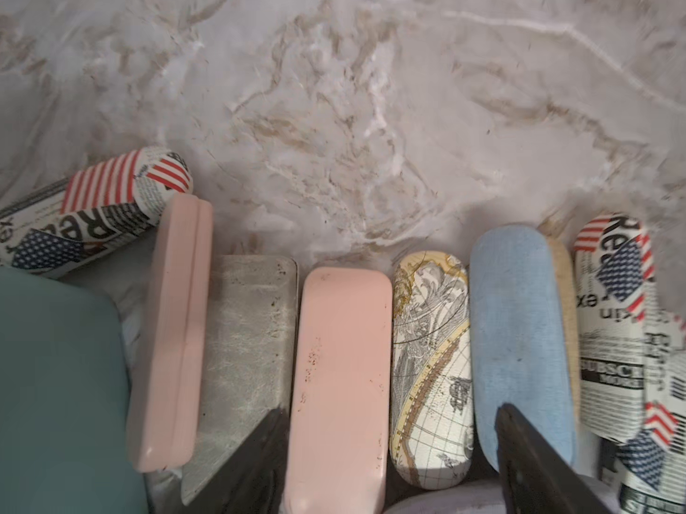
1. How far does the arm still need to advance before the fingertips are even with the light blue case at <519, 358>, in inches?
Looks like 3.6 inches.
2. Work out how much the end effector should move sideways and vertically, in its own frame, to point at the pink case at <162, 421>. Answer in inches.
You'd move 5.2 inches to the left and 3.1 inches down.
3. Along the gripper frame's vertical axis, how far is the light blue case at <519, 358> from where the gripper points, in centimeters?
You'd move 6.9 centimeters down.
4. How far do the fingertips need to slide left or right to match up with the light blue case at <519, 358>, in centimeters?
8.5 centimeters to the right.
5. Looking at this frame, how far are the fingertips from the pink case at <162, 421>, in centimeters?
roughly 16.3 centimeters
